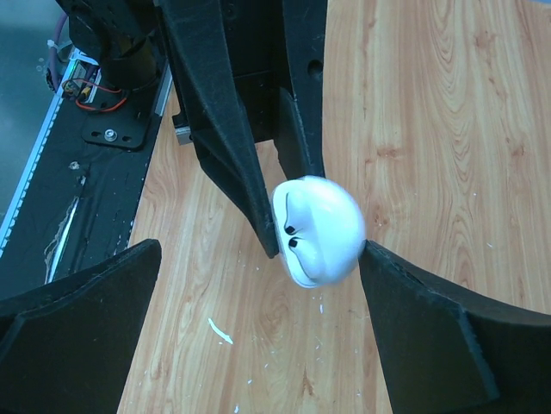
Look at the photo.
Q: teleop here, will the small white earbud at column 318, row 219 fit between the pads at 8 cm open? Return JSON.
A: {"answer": true}
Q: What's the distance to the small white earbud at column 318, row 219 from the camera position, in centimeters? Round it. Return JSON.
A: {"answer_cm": 14}
